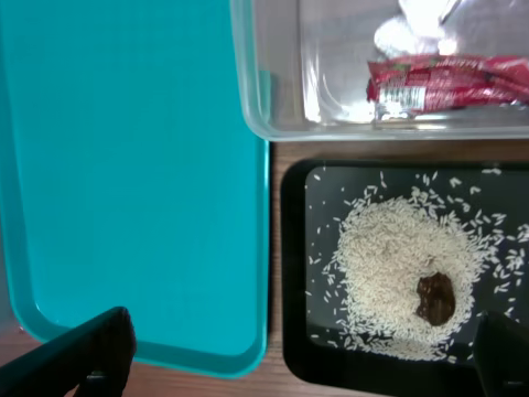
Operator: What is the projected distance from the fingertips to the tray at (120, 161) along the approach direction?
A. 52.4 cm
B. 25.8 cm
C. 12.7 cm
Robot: B.
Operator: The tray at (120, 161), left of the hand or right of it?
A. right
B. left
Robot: B.
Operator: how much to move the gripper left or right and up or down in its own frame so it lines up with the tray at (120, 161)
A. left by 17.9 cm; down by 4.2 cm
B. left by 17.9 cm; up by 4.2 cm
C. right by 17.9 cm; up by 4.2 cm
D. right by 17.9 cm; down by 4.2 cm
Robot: A.
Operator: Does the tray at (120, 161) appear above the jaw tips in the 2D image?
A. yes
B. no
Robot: A.
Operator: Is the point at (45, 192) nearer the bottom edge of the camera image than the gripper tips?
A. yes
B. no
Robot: B.
